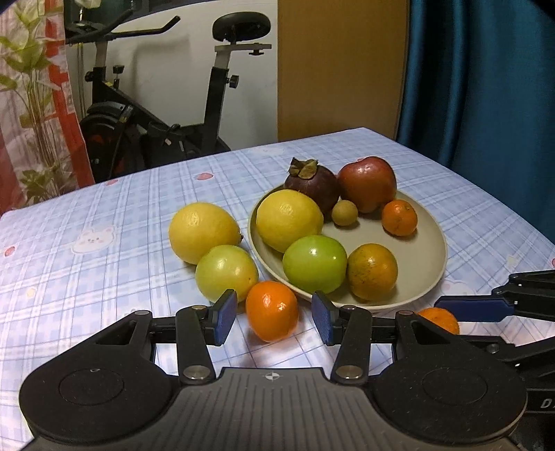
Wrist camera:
Q: Planning a pinch grasp: is the orange near (270, 304) narrower than the 2 centimetres finger gap?
A: nope
Q: Calculate the distance from the plate near (420, 254) to the orange near (270, 304).
A: 17 centimetres
Q: What is the depth value of the green fruit near (315, 262)?
A: 18 centimetres
Q: How far into the scene is the orange near (270, 304), counting from the camera?
A: 17 centimetres
